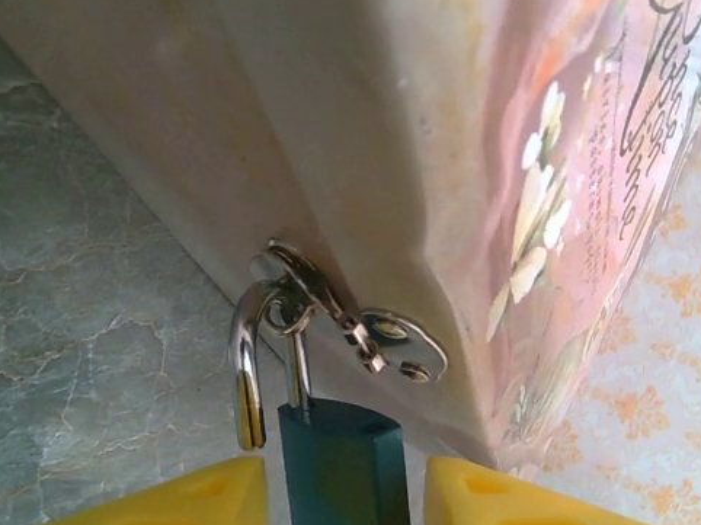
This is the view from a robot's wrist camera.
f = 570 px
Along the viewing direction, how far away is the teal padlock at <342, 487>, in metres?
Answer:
approx. 0.088 metres
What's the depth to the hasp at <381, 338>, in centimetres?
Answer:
approx. 8.9 centimetres
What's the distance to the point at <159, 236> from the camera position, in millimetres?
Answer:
approx. 138 millimetres
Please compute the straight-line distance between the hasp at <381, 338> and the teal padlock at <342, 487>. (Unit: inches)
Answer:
approx. 0.9 inches
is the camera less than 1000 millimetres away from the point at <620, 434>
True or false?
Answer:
true
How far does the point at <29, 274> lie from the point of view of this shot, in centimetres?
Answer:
approx. 11.5 centimetres
